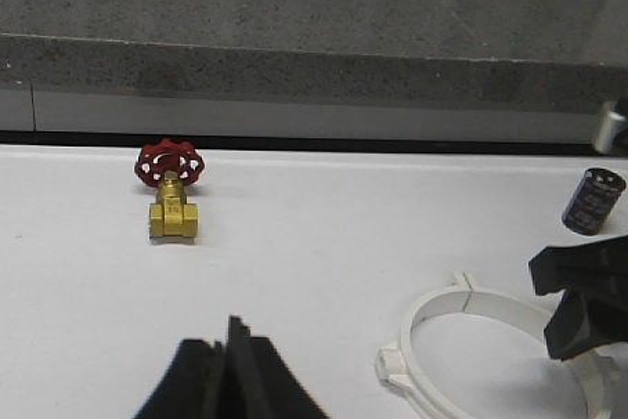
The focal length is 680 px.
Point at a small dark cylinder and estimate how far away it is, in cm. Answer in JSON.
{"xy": [595, 198], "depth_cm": 52.5}
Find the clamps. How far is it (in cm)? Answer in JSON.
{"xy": [458, 416], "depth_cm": 37.4}
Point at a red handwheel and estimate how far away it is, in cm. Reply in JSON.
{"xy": [170, 158], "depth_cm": 50.6}
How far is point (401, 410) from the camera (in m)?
0.39
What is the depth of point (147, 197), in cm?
52.6
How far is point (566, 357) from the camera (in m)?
0.38
